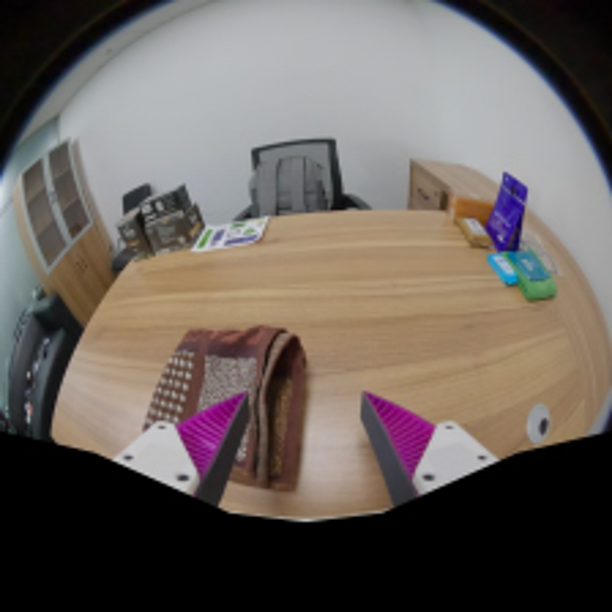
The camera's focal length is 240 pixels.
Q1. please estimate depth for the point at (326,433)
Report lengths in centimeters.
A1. 24.1

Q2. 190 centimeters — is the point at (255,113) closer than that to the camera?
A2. Yes.

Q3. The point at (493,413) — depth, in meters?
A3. 0.209

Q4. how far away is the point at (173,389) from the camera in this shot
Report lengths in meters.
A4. 0.249

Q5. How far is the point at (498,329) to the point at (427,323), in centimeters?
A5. 13.7

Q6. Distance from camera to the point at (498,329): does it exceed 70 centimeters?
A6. No.

